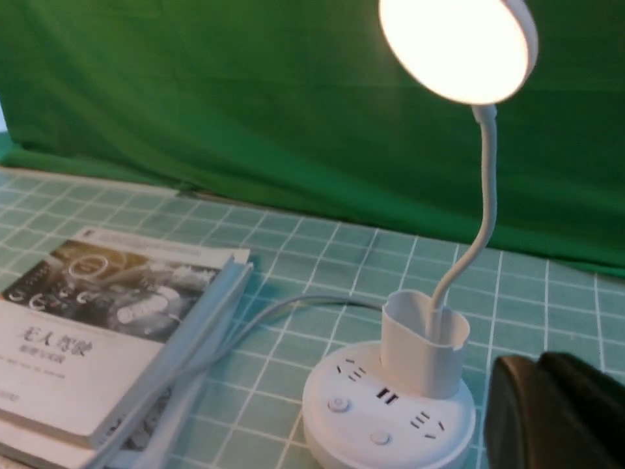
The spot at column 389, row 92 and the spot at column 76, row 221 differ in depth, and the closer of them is the spot at column 389, row 92.
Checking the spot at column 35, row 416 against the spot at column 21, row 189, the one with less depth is the spot at column 35, row 416.
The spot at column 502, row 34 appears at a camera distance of 279 millimeters.
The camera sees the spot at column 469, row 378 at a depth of 520 millimeters.
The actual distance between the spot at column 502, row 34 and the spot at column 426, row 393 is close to 283 millimeters.
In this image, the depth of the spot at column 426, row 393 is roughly 460 millimeters.
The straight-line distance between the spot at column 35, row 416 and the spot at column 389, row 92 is 459 millimeters.
